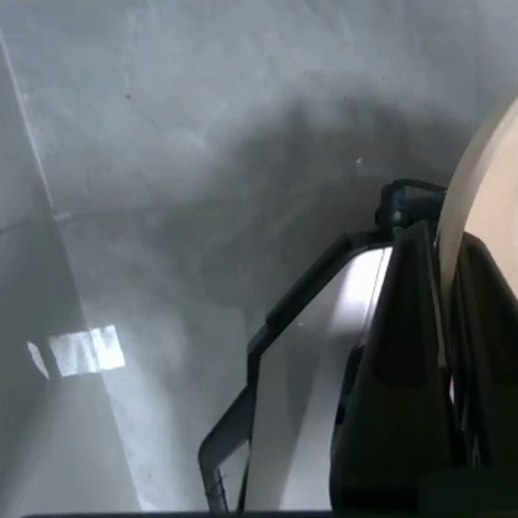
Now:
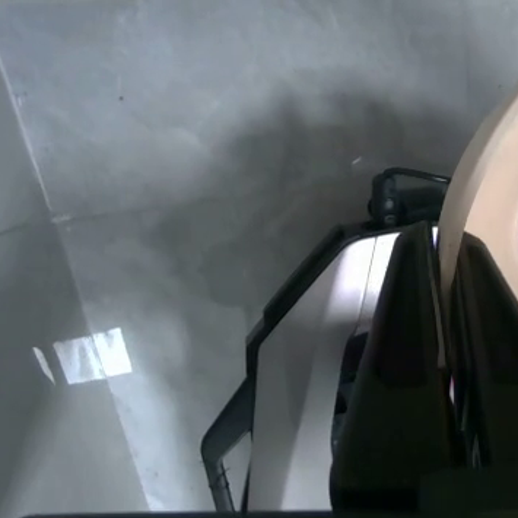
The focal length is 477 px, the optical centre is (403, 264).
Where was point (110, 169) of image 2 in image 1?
[114, 168]
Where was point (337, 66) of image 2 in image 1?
[347, 71]
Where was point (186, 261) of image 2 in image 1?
[187, 263]
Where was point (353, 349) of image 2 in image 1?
[356, 359]
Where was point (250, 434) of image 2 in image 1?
[248, 441]
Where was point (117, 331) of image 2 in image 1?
[112, 329]
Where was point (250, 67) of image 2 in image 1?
[259, 70]
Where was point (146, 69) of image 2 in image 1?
[154, 68]
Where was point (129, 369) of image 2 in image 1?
[125, 370]
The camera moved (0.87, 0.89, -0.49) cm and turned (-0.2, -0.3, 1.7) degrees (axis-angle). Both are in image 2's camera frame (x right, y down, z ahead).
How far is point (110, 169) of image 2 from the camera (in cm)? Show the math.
In image 1: (114, 168)
Lens distortion: small
Corrected for the turn = (114, 168) rotated by (0.2, 0.3, -1.7) degrees = (114, 175)
Shift in y = 175 - 169 = 6 px, too small to triangulate
Depth by eye ≈ 57.4 cm
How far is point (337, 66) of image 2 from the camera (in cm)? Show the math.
In image 1: (347, 71)
Lens distortion: small
Corrected for the turn = (347, 71) rotated by (0.2, 0.3, -1.7) degrees = (344, 71)
Shift in x = 344 - 337 = 7 px, too small to triangulate
Depth by eye ≈ 59.3 cm
